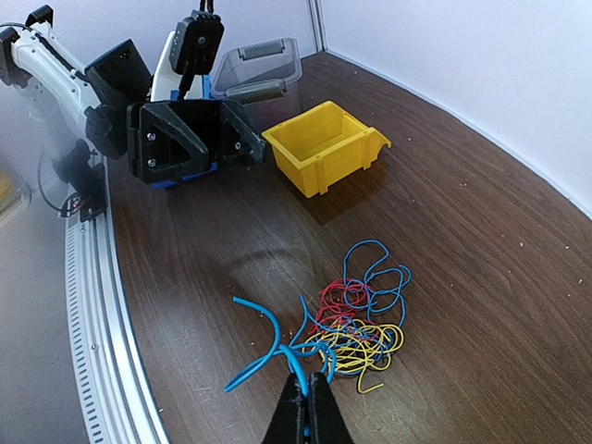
- For this image, determine the depth of point [86, 166]. Spell it out.
- fifty-seven centimetres
- Calculate the distance from point [549, 228] to point [100, 286]. Spell it out.
- seventy-four centimetres
- Figure out whether point [194, 111] or point [73, 278] is nearer the camera.
- point [194, 111]
- how far is it point [359, 210] to point [194, 111]
Spell it out.
- twenty-nine centimetres
- Along the viewing direction, how far away is point [359, 210]? Spell it out.
- forty-seven centimetres
